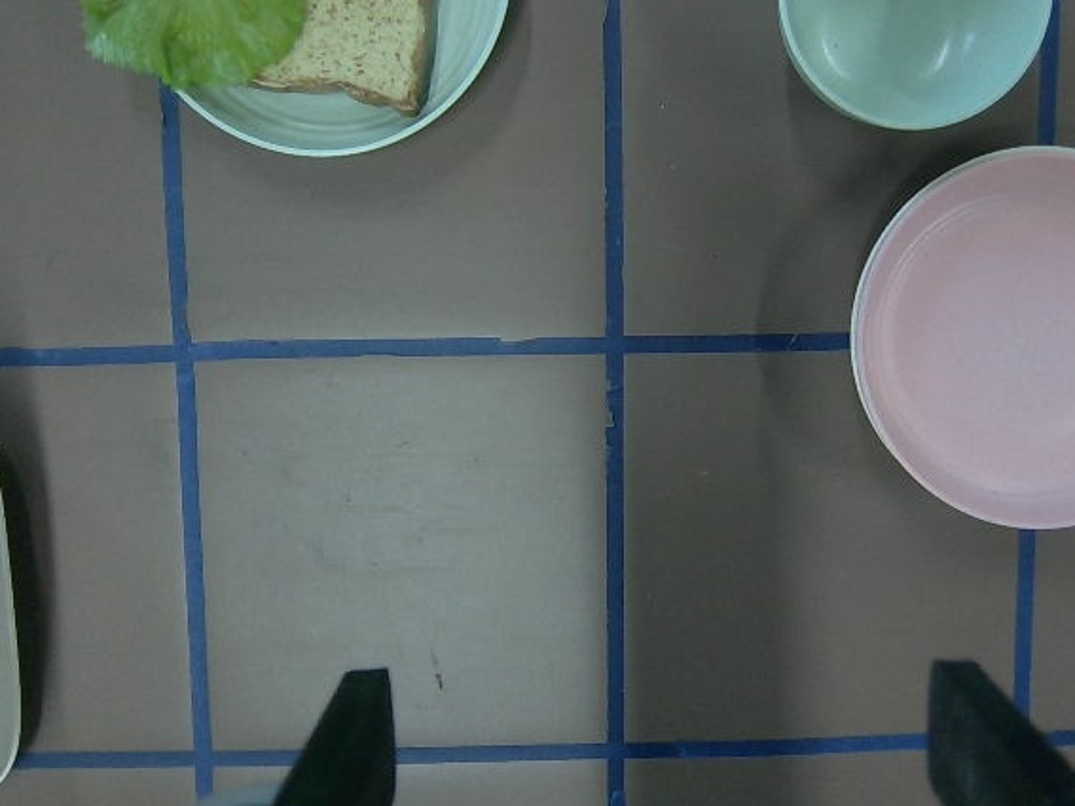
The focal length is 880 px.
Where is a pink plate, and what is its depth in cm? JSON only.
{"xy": [1022, 327], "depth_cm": 49.8}
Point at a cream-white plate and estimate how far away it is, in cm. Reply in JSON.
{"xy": [292, 124], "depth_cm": 47.5}
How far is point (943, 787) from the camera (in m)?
0.141
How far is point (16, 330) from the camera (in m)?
0.492
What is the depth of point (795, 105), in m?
0.490
